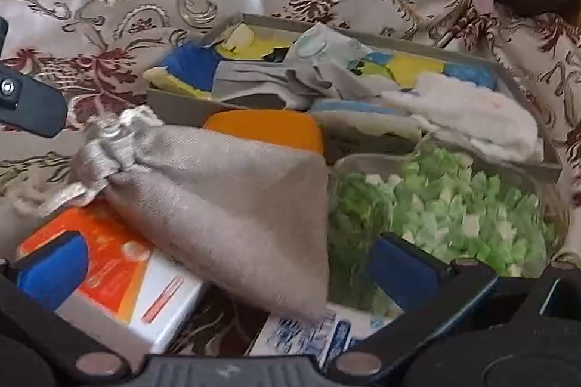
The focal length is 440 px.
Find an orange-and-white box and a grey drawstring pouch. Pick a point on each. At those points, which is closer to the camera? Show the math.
Orange-and-white box: pixel (111, 269), depth ~ 18.7 cm
Grey drawstring pouch: pixel (225, 198), depth ~ 22.6 cm
Comparison: 18.7 < 22.6
Closer: orange-and-white box
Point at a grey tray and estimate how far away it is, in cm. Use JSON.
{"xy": [165, 96], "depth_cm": 36.6}
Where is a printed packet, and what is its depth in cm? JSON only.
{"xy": [302, 332], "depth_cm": 18.9}
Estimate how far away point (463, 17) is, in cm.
62.5
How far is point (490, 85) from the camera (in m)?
0.48
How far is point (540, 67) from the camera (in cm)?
48.7
